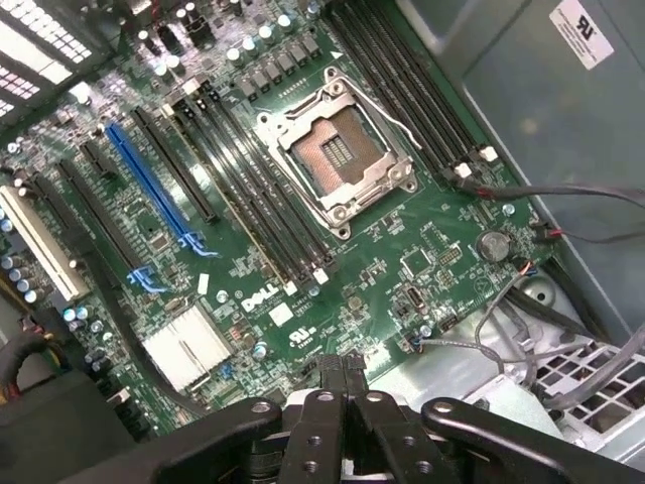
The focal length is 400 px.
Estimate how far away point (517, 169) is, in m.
0.27
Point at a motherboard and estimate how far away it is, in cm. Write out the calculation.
Pixel: (232, 211)
Endpoints: (68, 328), (440, 72)
Apparent size = √((440 - 68)² + (328 - 72)²) = 452 px
True size ≈ 30.4 cm
Distance from the camera = focal length × true size / apparent size = 400 × 30.4 / 452 = 26.9 cm
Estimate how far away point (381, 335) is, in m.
0.27
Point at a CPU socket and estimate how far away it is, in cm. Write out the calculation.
Pixel: (337, 150)
Endpoints: (307, 98), (379, 199)
Apparent size = √((379 - 307)² + (199 - 98)²) = 124 px
True size ≈ 8.4 cm
Distance from the camera = focal length × true size / apparent size = 400 × 8.4 / 124 = 27.1 cm
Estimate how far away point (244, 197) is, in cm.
26.6
